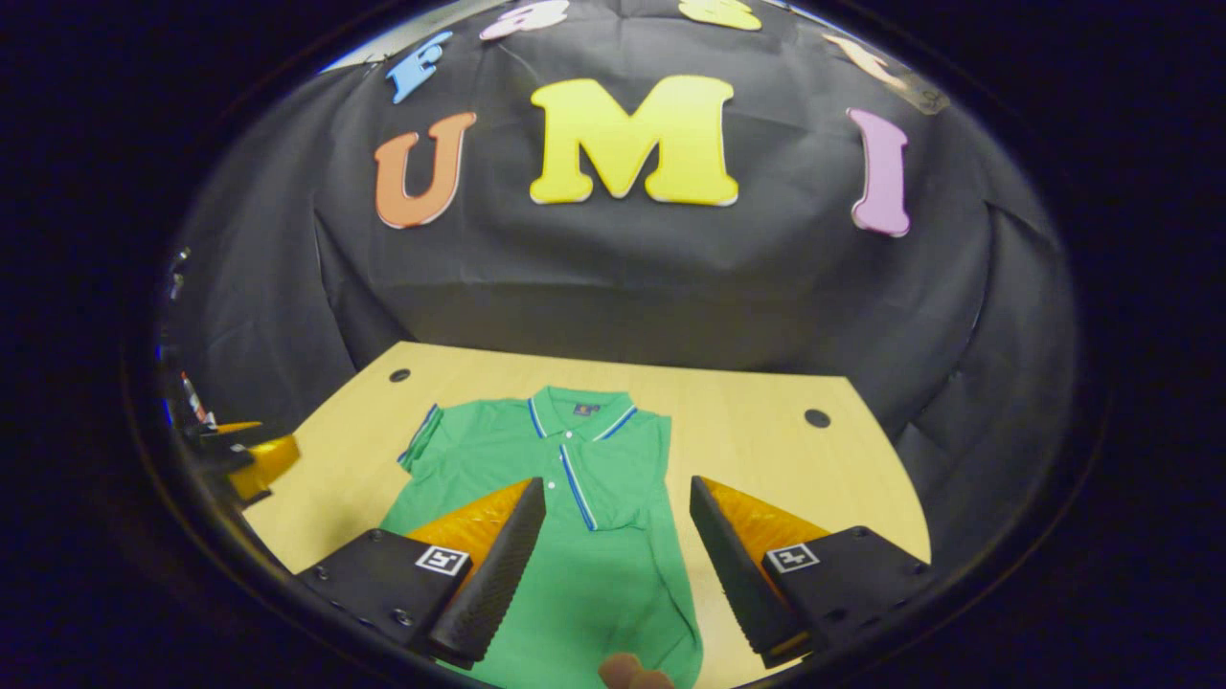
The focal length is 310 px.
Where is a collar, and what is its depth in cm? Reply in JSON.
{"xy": [594, 427], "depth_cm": 45.9}
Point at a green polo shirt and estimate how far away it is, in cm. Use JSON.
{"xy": [465, 460], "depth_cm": 37.1}
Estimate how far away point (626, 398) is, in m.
0.518
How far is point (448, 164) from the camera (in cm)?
43.9
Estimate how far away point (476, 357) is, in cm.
63.7
